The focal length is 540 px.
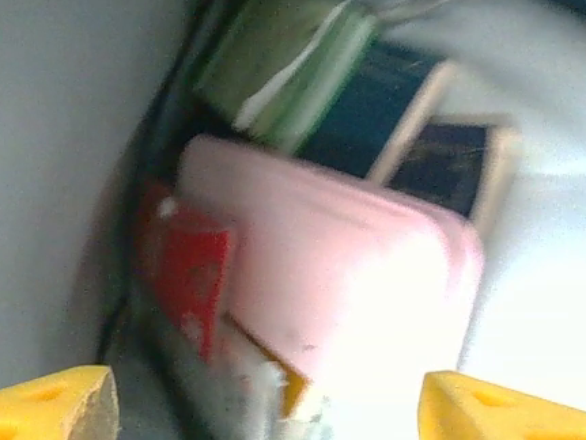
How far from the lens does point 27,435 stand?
6.7cm

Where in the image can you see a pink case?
[332, 265]

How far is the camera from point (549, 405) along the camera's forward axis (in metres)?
0.080

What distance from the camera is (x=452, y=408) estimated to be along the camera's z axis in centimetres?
8.2

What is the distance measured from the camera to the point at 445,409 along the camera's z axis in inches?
3.34
